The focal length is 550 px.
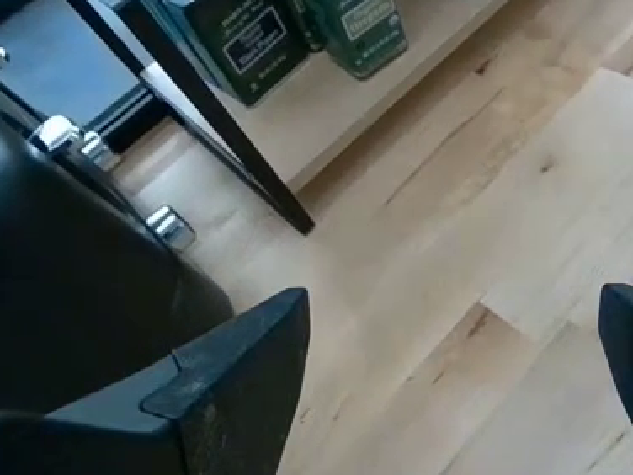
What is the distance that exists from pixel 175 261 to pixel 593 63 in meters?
0.293

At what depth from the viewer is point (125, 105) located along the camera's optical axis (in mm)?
472

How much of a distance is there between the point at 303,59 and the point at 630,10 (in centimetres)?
23.4

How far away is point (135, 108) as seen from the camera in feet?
1.535

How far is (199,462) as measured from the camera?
6.7cm

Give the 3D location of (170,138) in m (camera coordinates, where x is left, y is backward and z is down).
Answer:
(0.116, -0.463, -0.081)

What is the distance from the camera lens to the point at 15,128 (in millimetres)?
255

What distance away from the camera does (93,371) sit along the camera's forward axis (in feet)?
0.878

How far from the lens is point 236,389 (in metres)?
0.076

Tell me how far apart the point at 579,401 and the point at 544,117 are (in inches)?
7.15

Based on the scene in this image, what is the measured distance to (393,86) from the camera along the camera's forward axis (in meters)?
0.337

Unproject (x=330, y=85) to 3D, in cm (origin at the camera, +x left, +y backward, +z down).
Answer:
(-1.0, -35.7, -10.0)

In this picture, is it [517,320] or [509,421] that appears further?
[517,320]

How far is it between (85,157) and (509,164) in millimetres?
253

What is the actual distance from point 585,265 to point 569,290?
0.017 meters

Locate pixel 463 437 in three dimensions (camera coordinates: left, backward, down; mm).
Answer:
(-71, -258, 96)

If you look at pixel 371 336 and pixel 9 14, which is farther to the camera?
pixel 9 14

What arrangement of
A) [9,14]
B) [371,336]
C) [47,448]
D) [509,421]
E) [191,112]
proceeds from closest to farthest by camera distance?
[47,448] → [509,421] → [371,336] → [191,112] → [9,14]

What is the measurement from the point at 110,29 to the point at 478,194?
0.958ft

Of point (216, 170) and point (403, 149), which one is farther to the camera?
point (216, 170)

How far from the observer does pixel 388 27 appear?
12.83 inches

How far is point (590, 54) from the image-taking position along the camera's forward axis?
1.133ft

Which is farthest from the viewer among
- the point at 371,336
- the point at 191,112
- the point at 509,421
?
the point at 191,112
